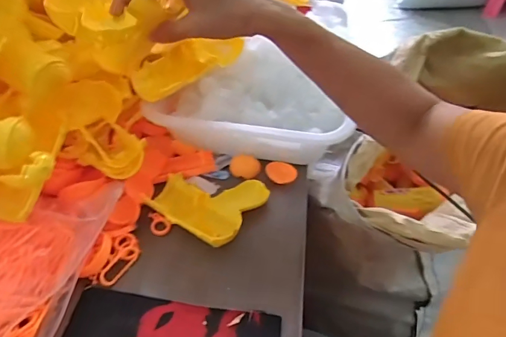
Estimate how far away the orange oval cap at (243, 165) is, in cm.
58.0
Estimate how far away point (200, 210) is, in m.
0.52
